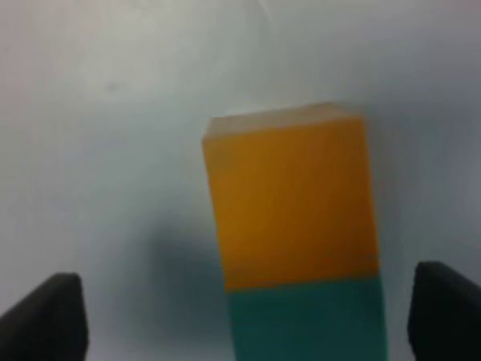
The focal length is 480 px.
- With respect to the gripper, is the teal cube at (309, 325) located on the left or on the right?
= right
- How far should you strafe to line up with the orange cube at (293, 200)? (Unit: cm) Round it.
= right by 1
